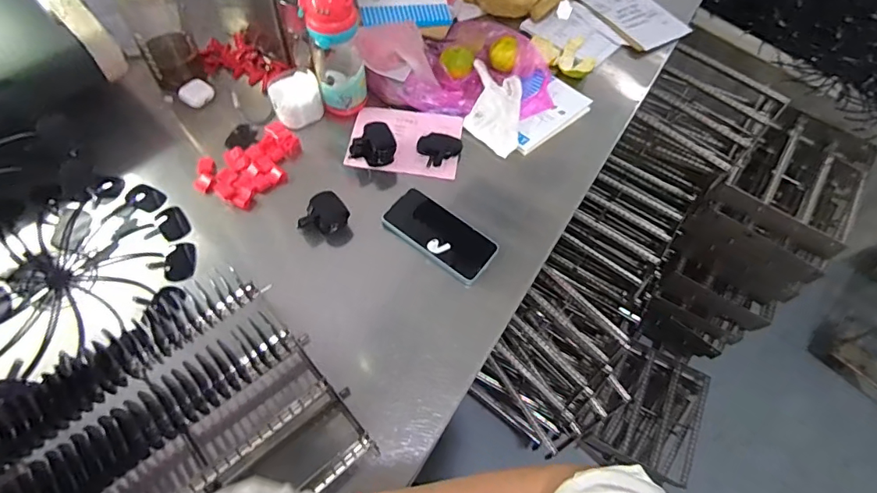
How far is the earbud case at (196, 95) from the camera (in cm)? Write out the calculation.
Edges: (184, 103), (208, 83)
Actual size ≈ 5.3 cm
Size in the image = √((208 - 184)² + (103 - 83)²) = 31 px
Focal length ≈ 480 px
Distance from the camera = focal length × actual size / size in the image = 480 × 5.3 / 31 = 82.1 cm
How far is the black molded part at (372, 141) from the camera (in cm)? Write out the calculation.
Edges: (349, 146), (396, 146)
Actual size ≈ 7.3 cm
Size in the image = 396 - 349 = 47 px
Distance from the camera = focal length × actual size / size in the image = 480 × 7.3 / 47 = 74.6 cm
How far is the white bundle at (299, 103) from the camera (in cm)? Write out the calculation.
Edges: (285, 75), (306, 126)
Actual size ≈ 9.0 cm
Size in the image = √((306 - 285)² + (126 - 75)²) = 55 px
Distance from the camera = focal length × actual size / size in the image = 480 × 9.0 / 55 = 78.5 cm
